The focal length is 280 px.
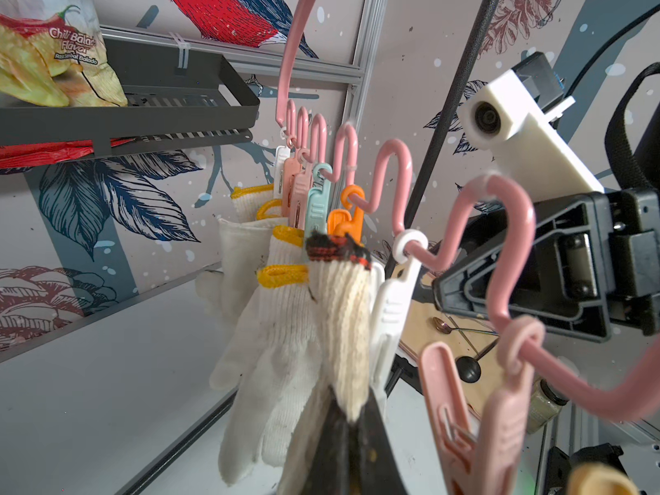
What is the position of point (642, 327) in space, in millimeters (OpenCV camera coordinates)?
(146, 35, 121)

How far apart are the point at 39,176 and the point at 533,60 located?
0.604 metres

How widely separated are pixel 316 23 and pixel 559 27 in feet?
1.531

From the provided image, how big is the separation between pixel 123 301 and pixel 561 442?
0.882 m

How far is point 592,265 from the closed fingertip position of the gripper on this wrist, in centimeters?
12.2

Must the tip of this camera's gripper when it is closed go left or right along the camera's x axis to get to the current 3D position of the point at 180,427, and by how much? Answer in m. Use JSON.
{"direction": "left", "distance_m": 0.220}

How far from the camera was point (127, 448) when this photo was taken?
395 mm

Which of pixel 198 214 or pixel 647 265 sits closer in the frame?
pixel 647 265

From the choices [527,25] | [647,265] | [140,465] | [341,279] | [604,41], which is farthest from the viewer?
[527,25]

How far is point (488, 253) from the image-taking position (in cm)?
12.9

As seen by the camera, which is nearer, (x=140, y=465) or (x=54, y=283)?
(x=140, y=465)

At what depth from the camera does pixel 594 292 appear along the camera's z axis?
0.390 ft

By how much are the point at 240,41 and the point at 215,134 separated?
0.228 metres

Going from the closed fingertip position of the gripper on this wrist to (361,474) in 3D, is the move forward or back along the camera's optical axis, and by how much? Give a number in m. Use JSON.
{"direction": "back", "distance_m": 0.034}

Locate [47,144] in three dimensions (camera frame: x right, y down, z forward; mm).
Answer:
(-271, -93, 285)

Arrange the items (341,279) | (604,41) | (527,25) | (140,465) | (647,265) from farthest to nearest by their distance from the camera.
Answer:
(527,25)
(604,41)
(140,465)
(647,265)
(341,279)

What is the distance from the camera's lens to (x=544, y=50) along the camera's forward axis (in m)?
0.479

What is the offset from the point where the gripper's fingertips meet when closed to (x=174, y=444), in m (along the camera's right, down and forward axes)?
(-0.221, 0.207, 0.310)

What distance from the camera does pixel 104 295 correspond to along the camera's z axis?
56.3 centimetres

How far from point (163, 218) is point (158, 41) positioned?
1.014ft

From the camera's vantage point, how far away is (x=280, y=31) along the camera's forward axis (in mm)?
560

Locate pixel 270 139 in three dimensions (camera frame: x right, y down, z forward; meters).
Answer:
(-0.144, -0.251, 0.696)

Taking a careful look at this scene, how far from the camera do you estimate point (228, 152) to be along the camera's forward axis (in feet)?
2.061

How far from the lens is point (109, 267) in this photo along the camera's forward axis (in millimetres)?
553

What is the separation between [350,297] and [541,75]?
0.168 m

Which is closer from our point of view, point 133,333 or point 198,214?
point 133,333

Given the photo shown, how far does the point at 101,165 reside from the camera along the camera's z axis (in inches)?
18.65
